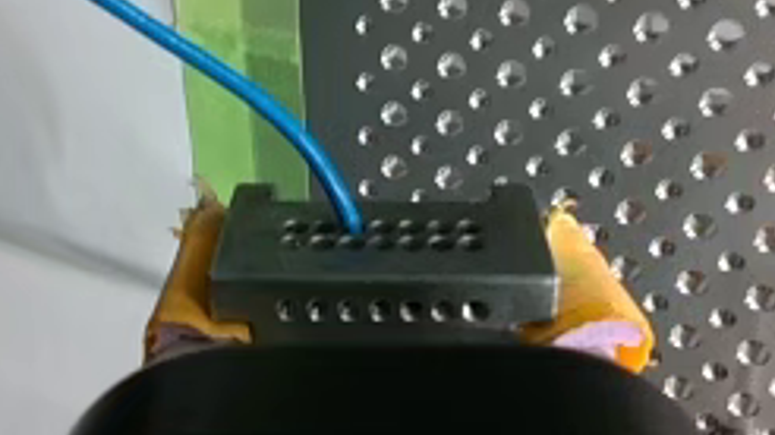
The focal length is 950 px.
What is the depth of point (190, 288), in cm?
12.0
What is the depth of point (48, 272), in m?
0.430
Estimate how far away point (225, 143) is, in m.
0.355
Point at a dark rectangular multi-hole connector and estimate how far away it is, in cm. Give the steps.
Position in the image: (442, 275)
Endpoints: (212, 264), (552, 264)
Span in pixels = 552 − 212 = 340 px
Real span ≈ 4.1 cm
Distance = focal length × real span ÷ span in pixels = 950 × 4.1 ÷ 340 = 11.5 cm
